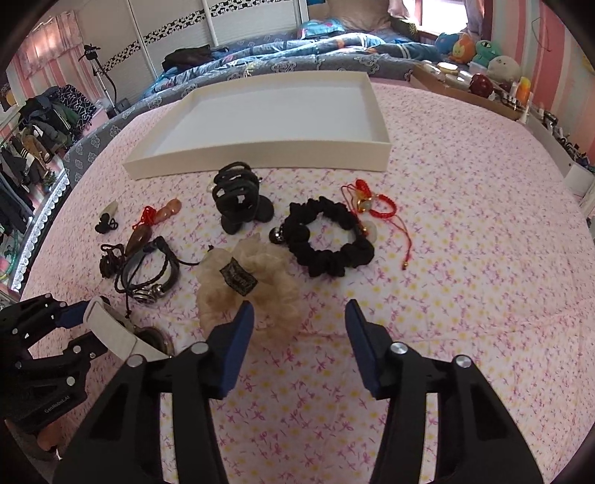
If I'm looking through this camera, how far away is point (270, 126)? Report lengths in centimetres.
27.1 centimetres
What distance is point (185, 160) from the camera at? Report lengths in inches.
8.8 inches
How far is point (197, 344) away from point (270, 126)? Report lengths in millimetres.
274 millimetres
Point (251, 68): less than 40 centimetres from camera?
no
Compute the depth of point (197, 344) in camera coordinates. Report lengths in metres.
0.074 metres
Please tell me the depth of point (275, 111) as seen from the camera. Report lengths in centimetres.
29.4 centimetres
